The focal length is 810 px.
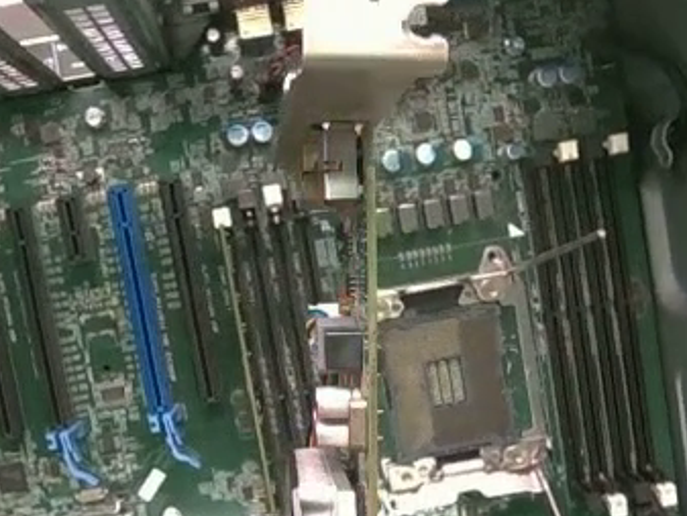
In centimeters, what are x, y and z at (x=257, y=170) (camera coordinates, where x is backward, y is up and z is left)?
(-32.2, 3.5, 3.5)

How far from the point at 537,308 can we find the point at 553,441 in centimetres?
5.6

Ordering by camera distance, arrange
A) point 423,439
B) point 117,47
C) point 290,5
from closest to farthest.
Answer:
point 117,47
point 290,5
point 423,439

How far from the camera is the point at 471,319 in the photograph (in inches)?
13.02

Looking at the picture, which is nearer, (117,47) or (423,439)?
(117,47)

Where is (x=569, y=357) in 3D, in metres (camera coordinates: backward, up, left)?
(-0.336, -0.041, -0.093)

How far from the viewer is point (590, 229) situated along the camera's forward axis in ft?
1.098

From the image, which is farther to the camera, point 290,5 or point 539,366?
point 539,366

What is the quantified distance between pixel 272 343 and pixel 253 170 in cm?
7.0

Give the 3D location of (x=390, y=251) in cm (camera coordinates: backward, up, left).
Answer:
(-32.8, 0.2, -1.9)

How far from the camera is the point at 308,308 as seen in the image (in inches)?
12.68

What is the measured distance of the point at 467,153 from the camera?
32.5 centimetres

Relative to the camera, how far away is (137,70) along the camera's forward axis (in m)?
0.308

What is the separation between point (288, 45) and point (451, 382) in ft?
0.490

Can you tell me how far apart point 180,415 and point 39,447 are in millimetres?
59

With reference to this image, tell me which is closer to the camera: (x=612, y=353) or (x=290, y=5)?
(x=290, y=5)

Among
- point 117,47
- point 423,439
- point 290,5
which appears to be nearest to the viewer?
point 117,47

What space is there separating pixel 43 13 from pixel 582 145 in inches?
8.01

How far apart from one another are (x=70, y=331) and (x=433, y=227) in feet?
0.497

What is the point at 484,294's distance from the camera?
0.328 metres

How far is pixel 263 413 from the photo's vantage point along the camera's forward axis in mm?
320

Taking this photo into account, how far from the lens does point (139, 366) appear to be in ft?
1.028

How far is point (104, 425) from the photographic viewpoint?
0.317 m
